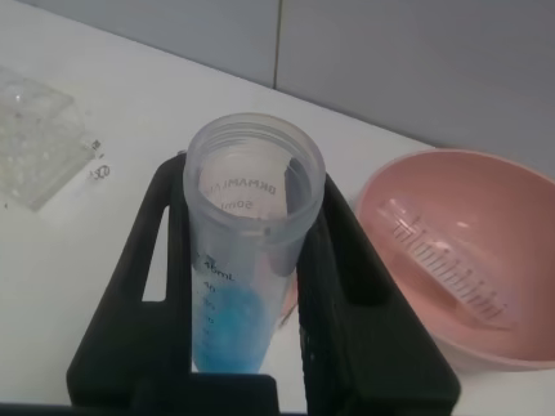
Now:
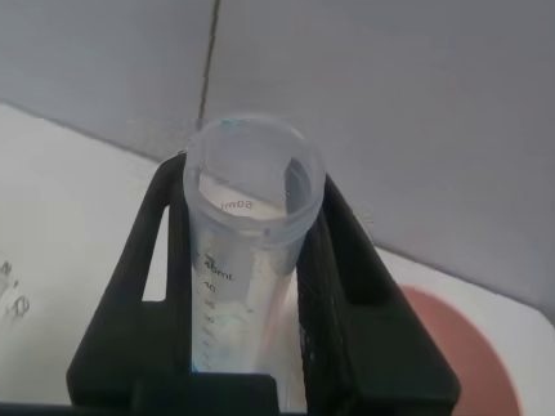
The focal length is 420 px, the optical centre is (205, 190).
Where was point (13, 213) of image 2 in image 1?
[109, 108]
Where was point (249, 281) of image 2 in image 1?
moved
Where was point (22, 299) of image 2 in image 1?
[104, 167]
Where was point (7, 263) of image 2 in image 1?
[97, 141]
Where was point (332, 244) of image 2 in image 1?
on the gripper
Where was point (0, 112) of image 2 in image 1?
[112, 41]
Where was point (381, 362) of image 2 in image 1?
on the gripper
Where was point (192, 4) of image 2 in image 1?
out of view
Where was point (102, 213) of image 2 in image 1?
[183, 112]
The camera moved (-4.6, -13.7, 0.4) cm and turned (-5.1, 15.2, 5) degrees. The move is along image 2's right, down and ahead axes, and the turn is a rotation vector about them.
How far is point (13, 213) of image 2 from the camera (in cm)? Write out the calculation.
In image 1: (109, 108)
Lens distortion: small
With the camera's turn undone = (109, 108) rotated by (5.1, -15.2, -5) degrees = (-33, 72)
Parallax in y = 72 - 213 = -141 px
Pixels from centre = 72 - 190 = -118 px
Depth = (focal length * move down - pixels from centre * move ahead) / parallax = (420 * (-13.7) - (-118) * 0.4) / (-141) = (-5754 - (-47.2)) / (-141) = -5706.8 / (-141) = 40.5 cm
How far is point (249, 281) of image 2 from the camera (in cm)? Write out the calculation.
In image 1: it moved, so can't triangulate
Estimated depth ~ 10.6 cm
